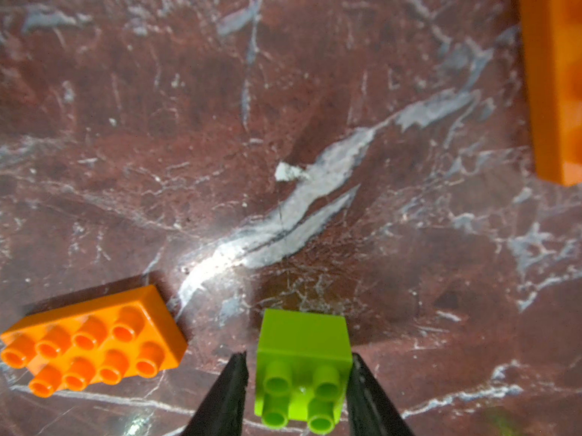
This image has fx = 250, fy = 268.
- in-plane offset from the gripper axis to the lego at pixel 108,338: Left: 0.07 m, up: 0.01 m
